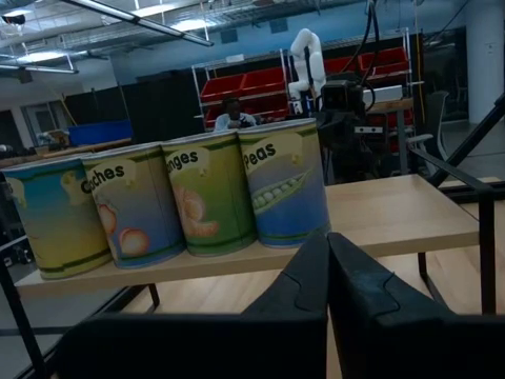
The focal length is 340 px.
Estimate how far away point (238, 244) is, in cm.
29.1
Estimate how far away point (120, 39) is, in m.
4.311
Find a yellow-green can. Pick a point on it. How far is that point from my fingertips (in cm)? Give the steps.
Where the fingertips would meet: at (332, 252), depth ≈ 11.0 cm
Yellow-green can: at (49, 185), depth ≈ 27.5 cm
Forward = object depth − fingertip depth = 27.5 − 11.0 = 16.5 cm
Right of the fingertips ≈ -21.5 cm
Down from the fingertips ≈ -2.5 cm
Straight-line distance = √(forward² + right² + down²) = √(16.5² + (-21.5)² + (-2.5)²) = 27.2 cm
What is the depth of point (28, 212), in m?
0.277
